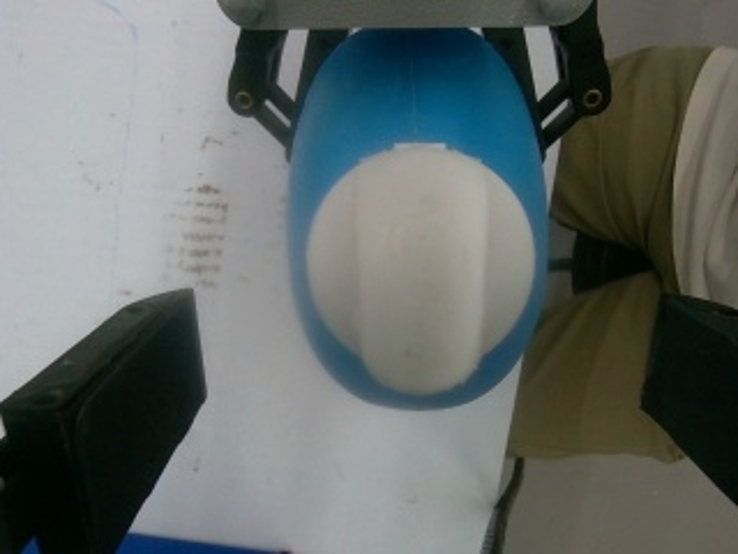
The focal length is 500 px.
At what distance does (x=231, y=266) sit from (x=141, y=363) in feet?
0.936

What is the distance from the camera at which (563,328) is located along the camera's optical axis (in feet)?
1.678

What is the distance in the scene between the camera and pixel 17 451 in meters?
0.061

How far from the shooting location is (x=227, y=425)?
363 mm

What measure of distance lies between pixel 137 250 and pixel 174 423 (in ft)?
0.990

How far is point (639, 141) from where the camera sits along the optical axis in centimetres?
45.2

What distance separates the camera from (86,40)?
1.134 feet

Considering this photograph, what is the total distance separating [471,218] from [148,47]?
34.7cm

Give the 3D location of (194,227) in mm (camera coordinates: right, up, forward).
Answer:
(-123, 35, 354)

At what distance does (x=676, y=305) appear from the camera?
3.34 inches

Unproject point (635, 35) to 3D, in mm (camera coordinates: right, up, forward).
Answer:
(501, 453, 932)

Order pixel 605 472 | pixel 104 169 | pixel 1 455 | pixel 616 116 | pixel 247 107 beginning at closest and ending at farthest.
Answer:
1. pixel 1 455
2. pixel 247 107
3. pixel 104 169
4. pixel 616 116
5. pixel 605 472

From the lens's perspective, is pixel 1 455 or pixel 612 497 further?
pixel 612 497

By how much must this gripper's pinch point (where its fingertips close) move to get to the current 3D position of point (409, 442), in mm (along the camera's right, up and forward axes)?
(19, -111, 247)

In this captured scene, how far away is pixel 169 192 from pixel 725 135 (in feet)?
1.479

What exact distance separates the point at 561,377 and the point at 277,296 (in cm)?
29.7

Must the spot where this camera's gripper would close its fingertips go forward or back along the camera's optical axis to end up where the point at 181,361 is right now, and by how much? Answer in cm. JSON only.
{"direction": "back", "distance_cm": 2.3}

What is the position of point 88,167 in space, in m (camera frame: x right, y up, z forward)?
(-0.198, 0.077, 0.353)

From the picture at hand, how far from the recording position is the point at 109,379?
0.069 metres

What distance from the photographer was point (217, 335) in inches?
14.13

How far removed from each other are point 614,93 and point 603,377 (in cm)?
26.5

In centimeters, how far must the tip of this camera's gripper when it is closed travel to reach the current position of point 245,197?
26.5

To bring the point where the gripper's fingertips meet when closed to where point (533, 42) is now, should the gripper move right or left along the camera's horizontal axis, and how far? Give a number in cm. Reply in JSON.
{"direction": "right", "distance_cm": 10.2}

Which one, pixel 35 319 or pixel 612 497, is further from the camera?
pixel 612 497

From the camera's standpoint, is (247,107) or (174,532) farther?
(174,532)

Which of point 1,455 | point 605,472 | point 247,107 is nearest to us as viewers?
point 1,455

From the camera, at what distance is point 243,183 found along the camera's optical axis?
35.1 cm
